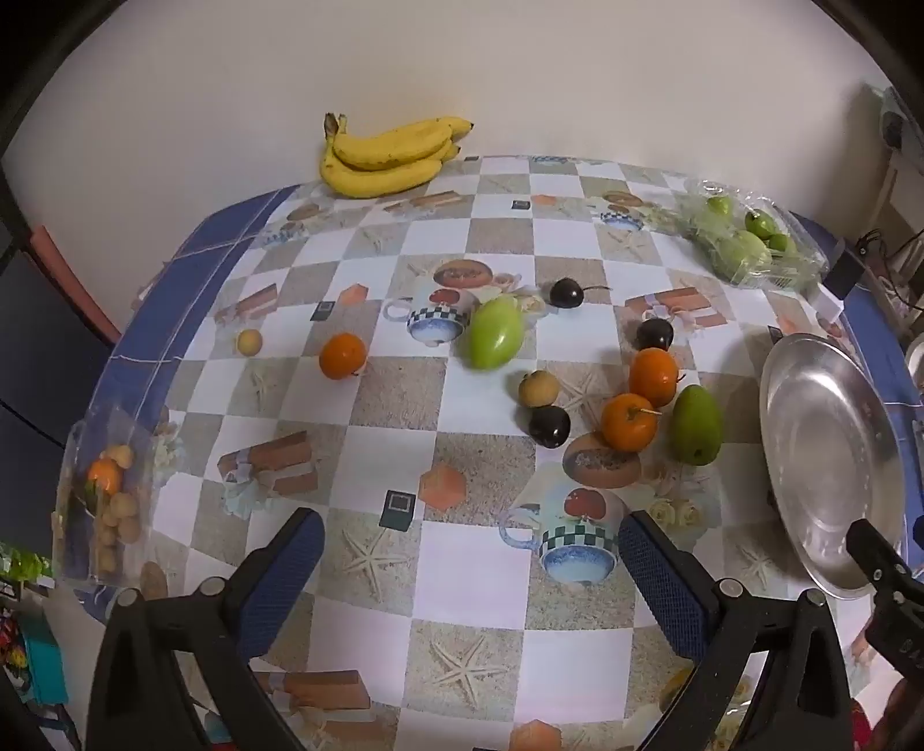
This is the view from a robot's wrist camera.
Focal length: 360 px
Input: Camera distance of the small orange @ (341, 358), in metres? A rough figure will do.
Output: 0.24
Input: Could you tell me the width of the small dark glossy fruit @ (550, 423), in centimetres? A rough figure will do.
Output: 3
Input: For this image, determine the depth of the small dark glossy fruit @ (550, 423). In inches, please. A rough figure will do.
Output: 8
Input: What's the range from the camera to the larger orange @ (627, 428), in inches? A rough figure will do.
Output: 8
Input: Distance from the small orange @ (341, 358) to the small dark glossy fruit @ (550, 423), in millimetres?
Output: 151
